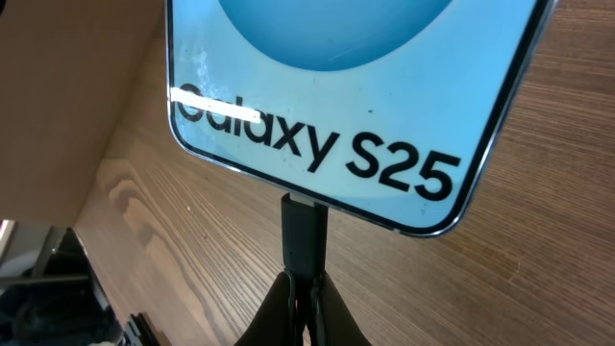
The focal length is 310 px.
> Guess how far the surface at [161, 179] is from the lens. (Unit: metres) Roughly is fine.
0.57 metres from the camera.
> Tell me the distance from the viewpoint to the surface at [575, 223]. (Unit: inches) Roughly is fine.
Roughly 9 inches from the viewpoint.
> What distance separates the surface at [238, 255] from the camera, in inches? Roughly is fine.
Roughly 16 inches from the viewpoint.
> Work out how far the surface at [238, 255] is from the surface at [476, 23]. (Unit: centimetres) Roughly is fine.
Roughly 41 centimetres in a straight line.
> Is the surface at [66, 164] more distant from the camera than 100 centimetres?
no
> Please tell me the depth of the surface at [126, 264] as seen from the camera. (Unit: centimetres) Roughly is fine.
58 centimetres, roughly.
